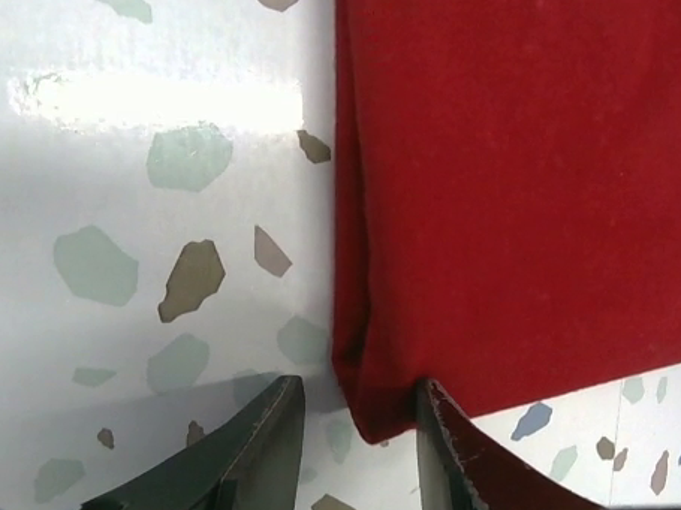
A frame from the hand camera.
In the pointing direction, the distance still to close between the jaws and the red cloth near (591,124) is 7.4 centimetres.
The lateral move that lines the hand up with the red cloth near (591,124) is 7.0 centimetres right.
